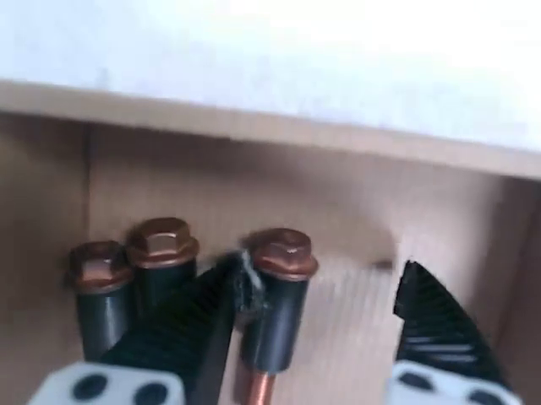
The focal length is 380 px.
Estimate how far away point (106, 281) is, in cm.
11.7
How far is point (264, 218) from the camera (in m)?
0.13
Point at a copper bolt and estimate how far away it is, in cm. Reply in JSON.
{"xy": [162, 242], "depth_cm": 11.7}
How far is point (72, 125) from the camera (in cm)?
11.5
